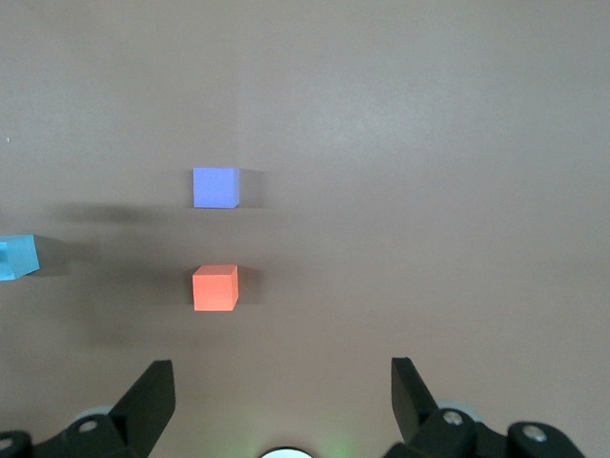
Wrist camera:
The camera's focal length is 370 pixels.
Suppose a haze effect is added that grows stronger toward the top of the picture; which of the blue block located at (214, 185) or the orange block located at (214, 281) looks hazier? The blue block.
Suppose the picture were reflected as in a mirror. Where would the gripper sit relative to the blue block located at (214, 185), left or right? Left.
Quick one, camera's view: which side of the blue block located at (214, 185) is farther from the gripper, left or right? Left.
